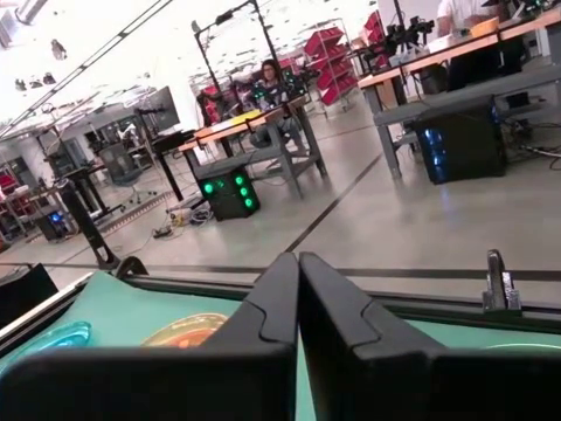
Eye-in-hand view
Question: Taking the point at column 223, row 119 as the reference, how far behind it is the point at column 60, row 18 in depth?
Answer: 1.9ft.

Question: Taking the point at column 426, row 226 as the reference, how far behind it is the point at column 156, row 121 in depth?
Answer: 5.7ft.

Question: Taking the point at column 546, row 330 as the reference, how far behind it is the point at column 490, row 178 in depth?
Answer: 7.2ft.

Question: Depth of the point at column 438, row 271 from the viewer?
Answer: 5.9ft.

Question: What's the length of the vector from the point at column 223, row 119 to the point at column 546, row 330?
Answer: 11.7ft.

